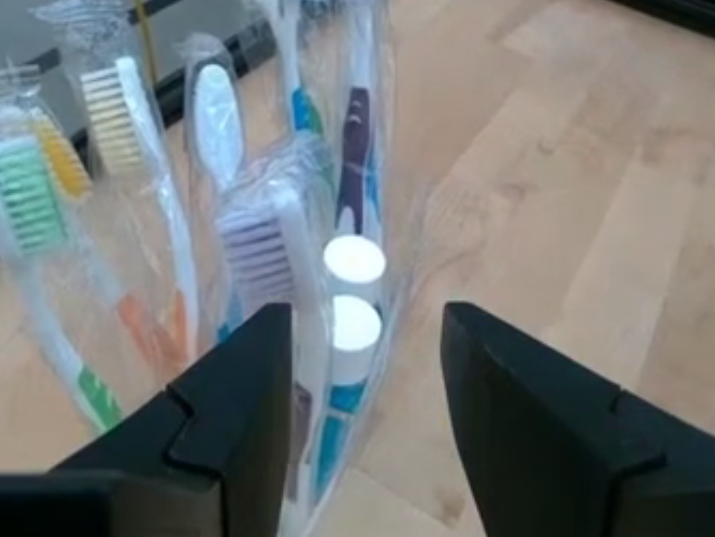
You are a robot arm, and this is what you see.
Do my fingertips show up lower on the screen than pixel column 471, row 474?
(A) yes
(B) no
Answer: (B) no
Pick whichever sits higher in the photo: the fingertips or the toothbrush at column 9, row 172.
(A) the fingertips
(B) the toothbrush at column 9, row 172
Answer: (B) the toothbrush at column 9, row 172
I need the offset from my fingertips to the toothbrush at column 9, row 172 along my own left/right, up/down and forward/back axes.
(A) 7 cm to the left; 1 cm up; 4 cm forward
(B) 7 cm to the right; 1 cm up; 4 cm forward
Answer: (A) 7 cm to the left; 1 cm up; 4 cm forward
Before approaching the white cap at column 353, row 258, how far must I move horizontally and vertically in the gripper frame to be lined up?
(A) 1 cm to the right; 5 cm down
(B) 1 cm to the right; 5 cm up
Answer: (A) 1 cm to the right; 5 cm down
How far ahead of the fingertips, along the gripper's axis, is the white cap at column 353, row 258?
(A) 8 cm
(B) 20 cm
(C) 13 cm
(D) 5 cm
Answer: (C) 13 cm
